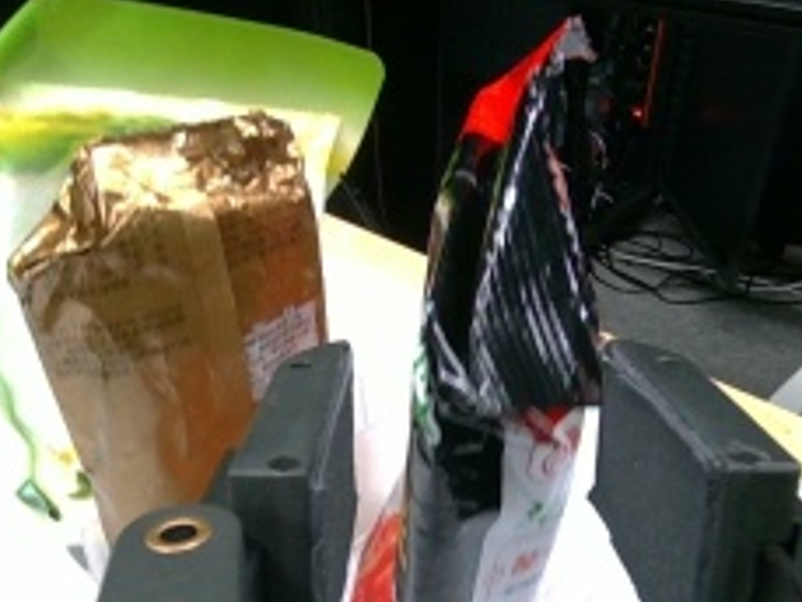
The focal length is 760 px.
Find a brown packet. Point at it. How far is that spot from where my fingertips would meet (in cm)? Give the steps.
Where the fingertips would meet: pixel (472, 394), depth ≈ 11.2 cm
Brown packet: pixel (162, 271), depth ≈ 20.5 cm
Forward = object depth − fingertip depth = 20.5 − 11.2 = 9.3 cm
Right of the fingertips ≈ -7.6 cm
Down from the fingertips ≈ -2.8 cm
Straight-line distance = √(forward² + right² + down²) = √(9.3² + (-7.6)² + (-2.8)²) = 12.3 cm
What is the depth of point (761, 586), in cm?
7.3
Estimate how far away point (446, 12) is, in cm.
155.2
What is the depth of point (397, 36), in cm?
152.4
